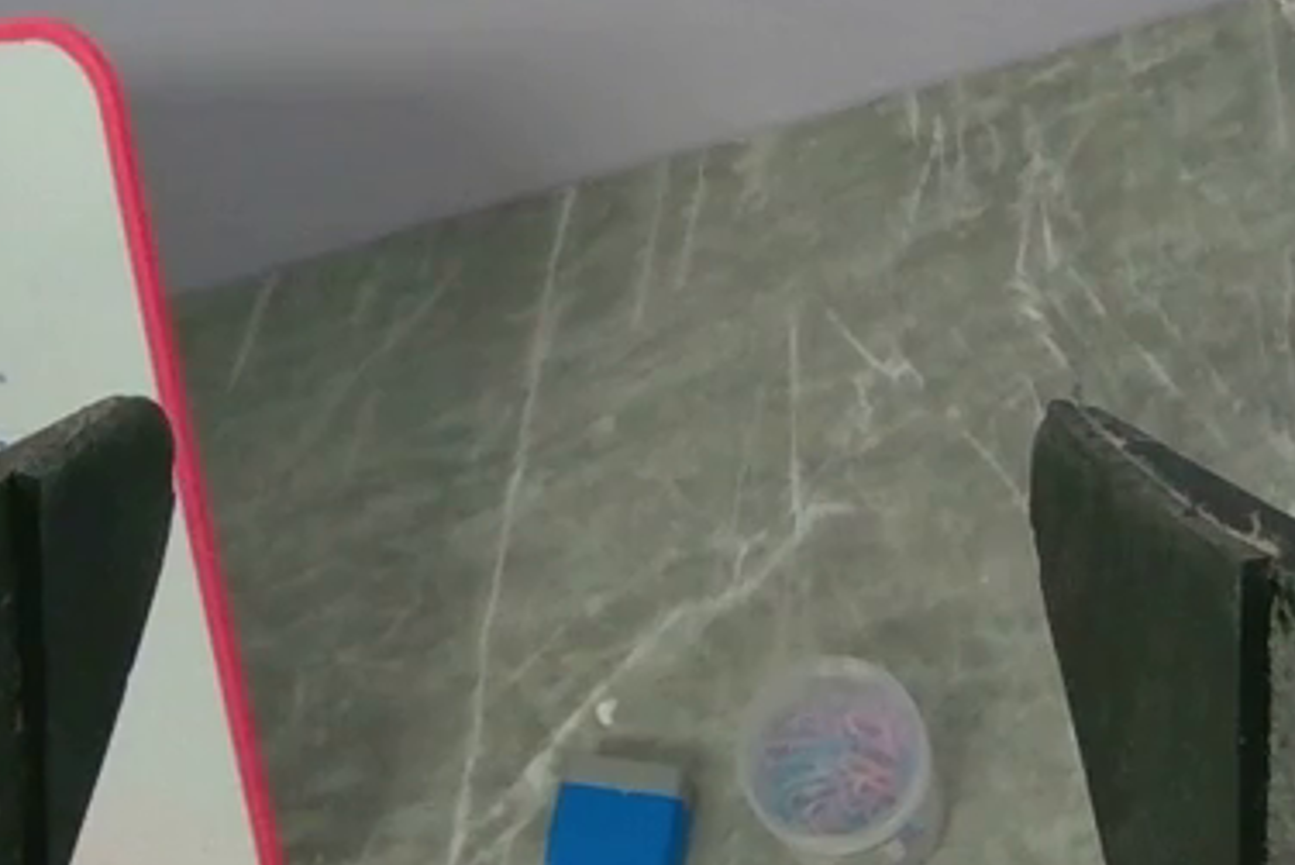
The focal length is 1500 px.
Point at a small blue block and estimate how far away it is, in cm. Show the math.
Pixel: (621, 801)
Edge pixels: (550, 834), (683, 856)
Size in the image = √((683 − 550)² + (856 − 834)²) = 135 px
Actual size ≈ 4.5 cm
Distance = focal length × actual size ÷ size in the image = 1500 × 4.5 ÷ 135 = 50.0 cm
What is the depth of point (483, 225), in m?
0.699
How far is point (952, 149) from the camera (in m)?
0.654
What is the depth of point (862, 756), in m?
0.454
